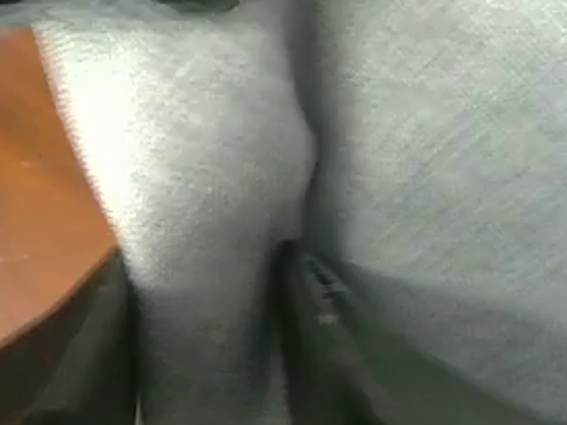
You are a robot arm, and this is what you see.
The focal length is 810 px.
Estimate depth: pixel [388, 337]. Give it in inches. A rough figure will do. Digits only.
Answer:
4
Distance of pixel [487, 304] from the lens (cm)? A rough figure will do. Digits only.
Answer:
13
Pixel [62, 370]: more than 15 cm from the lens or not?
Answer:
no
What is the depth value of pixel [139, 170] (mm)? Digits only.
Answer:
123
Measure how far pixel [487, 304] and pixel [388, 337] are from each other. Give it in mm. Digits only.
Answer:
35
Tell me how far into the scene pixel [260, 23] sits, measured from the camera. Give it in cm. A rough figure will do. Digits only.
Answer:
12
